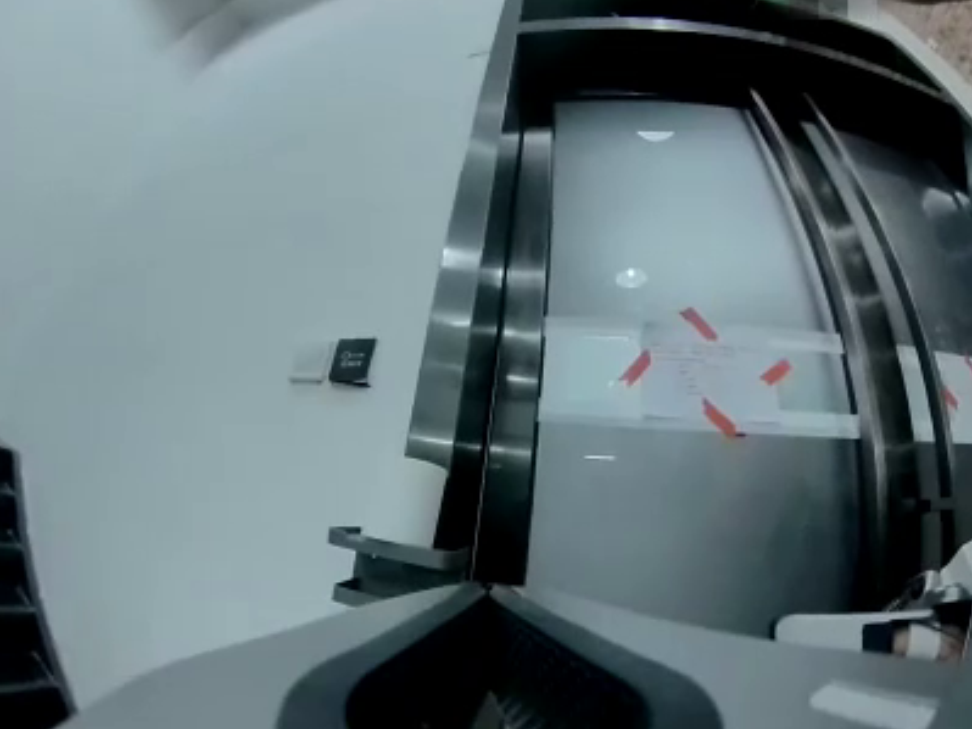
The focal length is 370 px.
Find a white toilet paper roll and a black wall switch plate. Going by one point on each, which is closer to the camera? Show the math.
White toilet paper roll: at (403, 515), depth ≈ 43.3 cm
Black wall switch plate: at (354, 354), depth ≈ 66.7 cm
Depths: 43.3 < 66.7
Closer: white toilet paper roll
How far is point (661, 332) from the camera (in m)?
0.75
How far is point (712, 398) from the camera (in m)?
0.69
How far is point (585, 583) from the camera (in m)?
0.64
